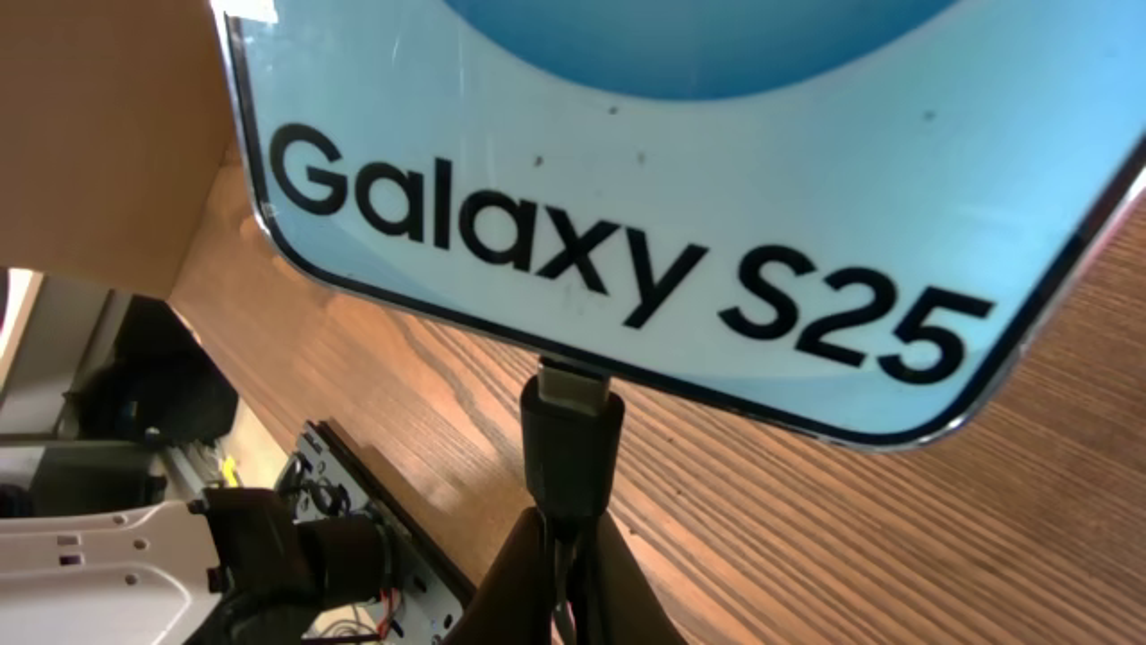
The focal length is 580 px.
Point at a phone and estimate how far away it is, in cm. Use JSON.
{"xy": [765, 203], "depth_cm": 4.5}
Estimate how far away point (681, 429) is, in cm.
34.9
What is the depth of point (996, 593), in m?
0.26
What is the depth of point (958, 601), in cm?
26.2
